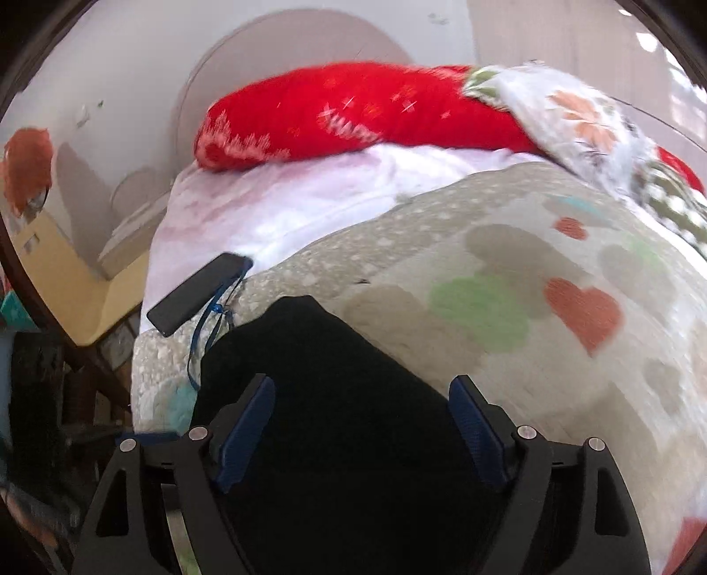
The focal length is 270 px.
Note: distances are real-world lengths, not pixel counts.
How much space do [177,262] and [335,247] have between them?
0.271 metres

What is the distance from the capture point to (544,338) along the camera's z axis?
0.191 m

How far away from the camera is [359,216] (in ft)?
1.176

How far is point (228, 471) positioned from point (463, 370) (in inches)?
6.79

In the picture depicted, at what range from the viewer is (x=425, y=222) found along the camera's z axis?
327mm

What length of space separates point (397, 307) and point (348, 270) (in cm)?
7.6

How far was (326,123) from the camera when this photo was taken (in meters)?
0.508

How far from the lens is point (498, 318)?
0.703 ft

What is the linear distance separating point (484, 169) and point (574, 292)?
30.1 cm

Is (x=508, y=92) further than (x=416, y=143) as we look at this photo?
No

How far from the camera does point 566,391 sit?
0.511 feet

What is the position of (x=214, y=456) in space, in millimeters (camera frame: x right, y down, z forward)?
(-43, 44, 62)

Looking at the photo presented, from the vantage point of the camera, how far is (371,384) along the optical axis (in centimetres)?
16.3

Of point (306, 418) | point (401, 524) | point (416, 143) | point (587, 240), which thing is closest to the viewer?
point (401, 524)

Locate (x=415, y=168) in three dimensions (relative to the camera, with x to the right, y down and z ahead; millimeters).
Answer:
(102, -254, 455)

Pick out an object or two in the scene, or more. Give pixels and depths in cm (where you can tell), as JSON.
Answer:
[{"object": "red pillow", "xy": [353, 110], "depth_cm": 48.0}, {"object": "floral pillow", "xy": [575, 119]}, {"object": "pants", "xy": [335, 397], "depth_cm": 16.0}]

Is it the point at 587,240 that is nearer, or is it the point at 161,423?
the point at 161,423

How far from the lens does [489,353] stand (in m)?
0.194
